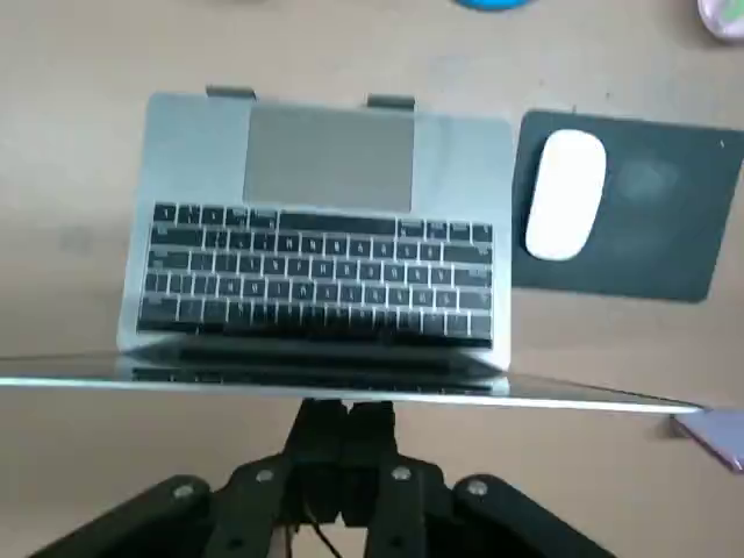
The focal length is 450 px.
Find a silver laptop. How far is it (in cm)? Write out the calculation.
Location: (314, 233)
Endpoints: (134, 222), (509, 248)
Size in the image = sqrt((509 - 134)^2 + (248 - 222)^2) = 376 px
True size: about 29.9 cm
Depth = focal length * true size / size in the image = 450 * 29.9 / 376 = 35.8 cm
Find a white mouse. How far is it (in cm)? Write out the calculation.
Location: (570, 185)
Endpoints: (555, 259), (580, 131)
Size in the image = sqrt((580 - 555)^2 + (259 - 131)^2) = 130 px
True size: about 11.2 cm
Depth = focal length * true size / size in the image = 450 * 11.2 / 130 = 38.8 cm
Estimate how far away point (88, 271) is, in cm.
42.5
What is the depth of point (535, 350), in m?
0.448
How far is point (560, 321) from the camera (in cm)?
44.2
